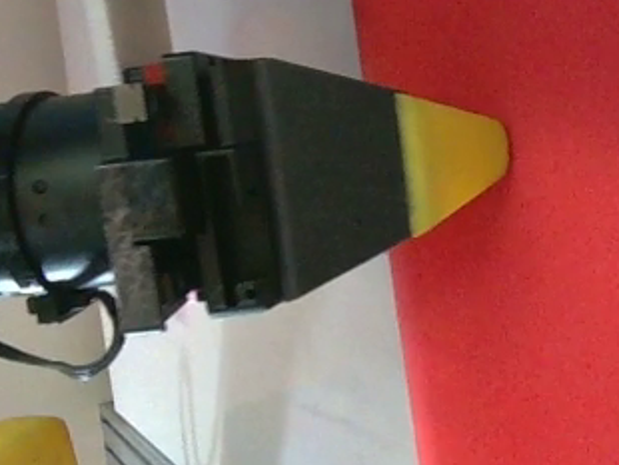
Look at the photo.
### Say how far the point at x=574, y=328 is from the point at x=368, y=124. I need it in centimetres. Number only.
8.6

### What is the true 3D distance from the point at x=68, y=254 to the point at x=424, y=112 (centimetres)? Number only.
10.1

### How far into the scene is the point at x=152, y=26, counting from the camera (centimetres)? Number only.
21.5

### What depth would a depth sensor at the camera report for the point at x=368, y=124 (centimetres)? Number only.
18.9

